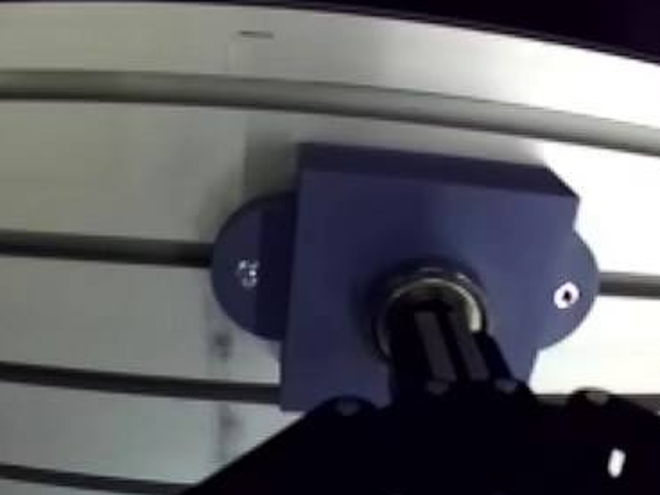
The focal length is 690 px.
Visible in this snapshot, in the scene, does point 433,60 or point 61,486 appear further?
point 61,486

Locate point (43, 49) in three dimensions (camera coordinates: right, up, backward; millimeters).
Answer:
(-79, 56, -174)

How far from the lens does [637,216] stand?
0.21 metres

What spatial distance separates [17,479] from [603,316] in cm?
22.8

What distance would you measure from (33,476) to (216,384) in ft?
0.30

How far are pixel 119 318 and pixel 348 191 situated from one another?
0.294 feet

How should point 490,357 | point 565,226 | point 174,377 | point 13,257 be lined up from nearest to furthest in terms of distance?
point 490,357
point 565,226
point 13,257
point 174,377

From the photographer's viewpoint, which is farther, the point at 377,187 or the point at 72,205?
the point at 72,205

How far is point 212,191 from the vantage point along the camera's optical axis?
0.20 metres

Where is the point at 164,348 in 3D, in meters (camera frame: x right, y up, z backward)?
(-0.053, -0.033, -0.216)

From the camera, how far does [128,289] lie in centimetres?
20.7

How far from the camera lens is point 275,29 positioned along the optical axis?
0.579 feet

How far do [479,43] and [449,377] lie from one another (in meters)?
0.09

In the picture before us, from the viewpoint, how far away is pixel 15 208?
193 mm

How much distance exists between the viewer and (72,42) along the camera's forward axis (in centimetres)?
17.4

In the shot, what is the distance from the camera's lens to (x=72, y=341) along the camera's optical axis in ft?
0.70

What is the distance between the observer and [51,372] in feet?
0.74

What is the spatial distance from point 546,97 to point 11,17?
0.15 m

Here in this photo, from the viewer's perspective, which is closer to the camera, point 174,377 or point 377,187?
point 377,187

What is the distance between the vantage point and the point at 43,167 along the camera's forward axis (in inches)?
7.41

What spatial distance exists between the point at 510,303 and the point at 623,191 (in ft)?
0.18

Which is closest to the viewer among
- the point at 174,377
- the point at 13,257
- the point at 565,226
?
the point at 565,226

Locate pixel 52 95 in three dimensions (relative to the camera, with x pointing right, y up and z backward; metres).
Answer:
(-0.080, 0.044, -0.185)
